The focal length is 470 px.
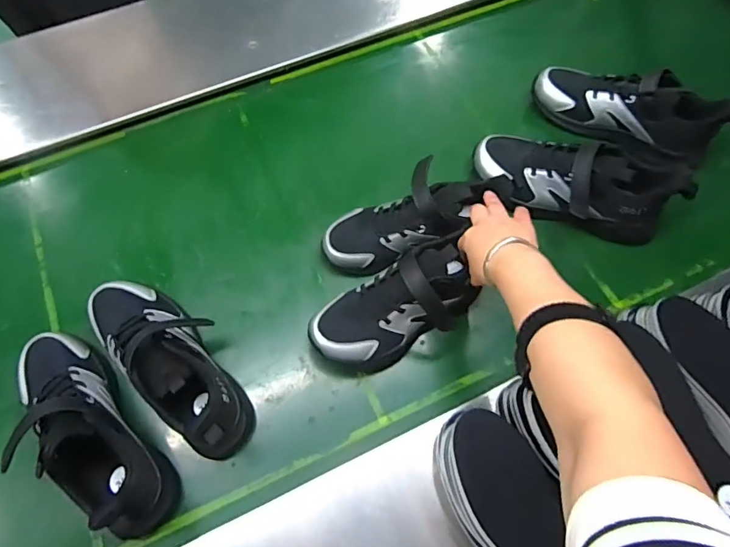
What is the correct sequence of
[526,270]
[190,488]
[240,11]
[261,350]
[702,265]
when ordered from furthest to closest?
1. [240,11]
2. [702,265]
3. [261,350]
4. [190,488]
5. [526,270]

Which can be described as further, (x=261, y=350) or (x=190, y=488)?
(x=261, y=350)

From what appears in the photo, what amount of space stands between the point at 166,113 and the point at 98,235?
216 mm

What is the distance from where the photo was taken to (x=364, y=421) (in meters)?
0.555

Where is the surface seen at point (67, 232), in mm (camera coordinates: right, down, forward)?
(-412, -56, 605)

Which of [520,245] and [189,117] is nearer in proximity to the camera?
[520,245]

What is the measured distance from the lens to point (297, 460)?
0.535 meters

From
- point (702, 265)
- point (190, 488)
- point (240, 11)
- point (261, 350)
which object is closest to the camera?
point (190, 488)

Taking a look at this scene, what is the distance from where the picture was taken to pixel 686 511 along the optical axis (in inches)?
9.79

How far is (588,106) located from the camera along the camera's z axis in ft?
2.229

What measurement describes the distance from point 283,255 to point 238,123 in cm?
23.0

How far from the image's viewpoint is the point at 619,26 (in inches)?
31.22

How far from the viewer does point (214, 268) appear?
61.2 cm

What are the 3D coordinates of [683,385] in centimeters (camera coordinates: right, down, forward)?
(31.6, 11.1, 51.1)

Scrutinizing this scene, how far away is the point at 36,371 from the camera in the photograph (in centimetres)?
49.6

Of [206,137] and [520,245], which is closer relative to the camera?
[520,245]

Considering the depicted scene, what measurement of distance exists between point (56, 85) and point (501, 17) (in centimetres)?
74.2

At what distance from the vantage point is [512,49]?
0.779 meters

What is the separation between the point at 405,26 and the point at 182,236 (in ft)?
1.652

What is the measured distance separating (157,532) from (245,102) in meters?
0.583

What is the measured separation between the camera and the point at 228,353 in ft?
1.863

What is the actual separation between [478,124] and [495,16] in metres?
0.229

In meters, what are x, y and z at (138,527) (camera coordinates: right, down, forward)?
(-0.222, 0.247, 0.450)
